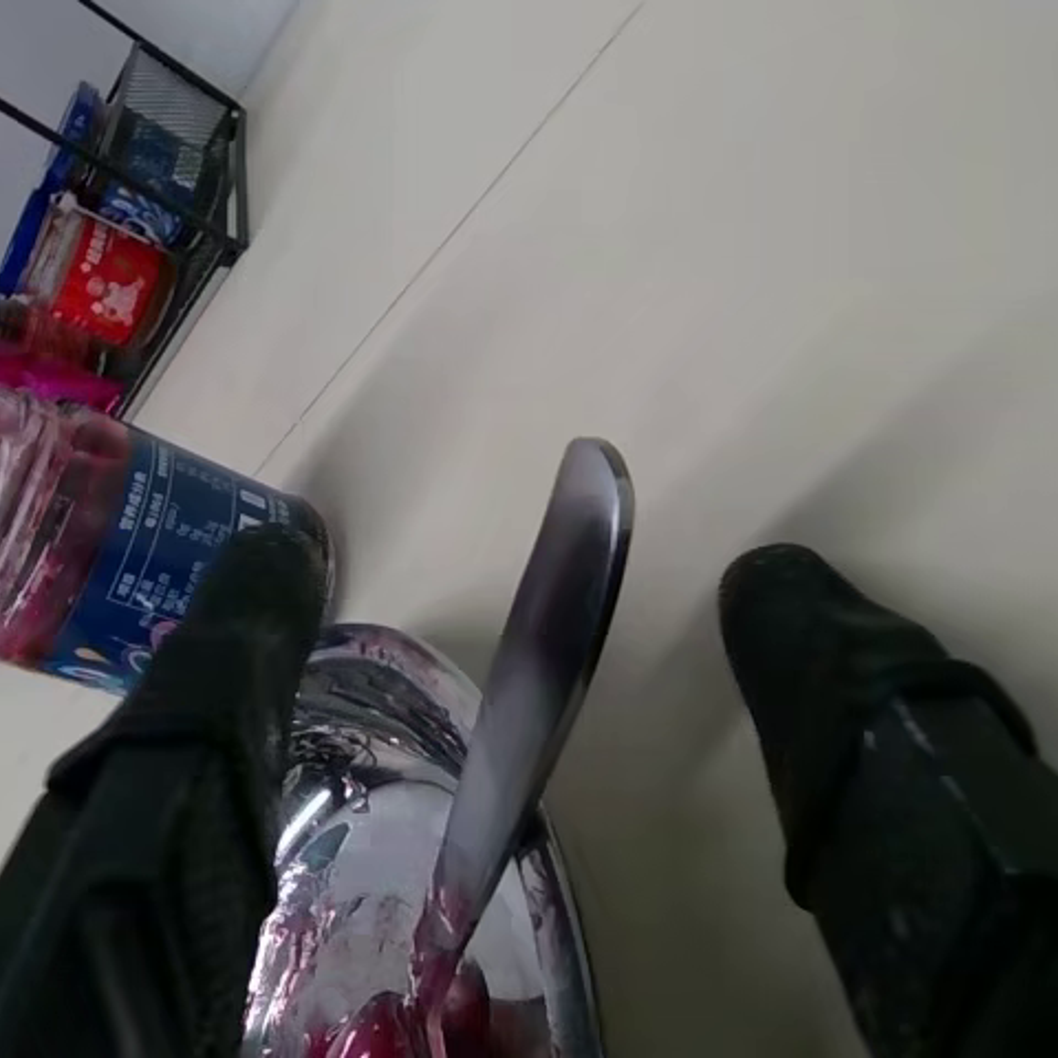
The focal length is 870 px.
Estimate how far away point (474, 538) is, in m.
0.170
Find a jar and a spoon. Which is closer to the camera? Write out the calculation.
Jar: pixel (71, 534), depth ≈ 17.7 cm
Spoon: pixel (560, 616), depth ≈ 8.2 cm
Depths: 8.2 < 17.7
Answer: spoon
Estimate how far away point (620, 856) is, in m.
0.113
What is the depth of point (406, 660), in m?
0.136
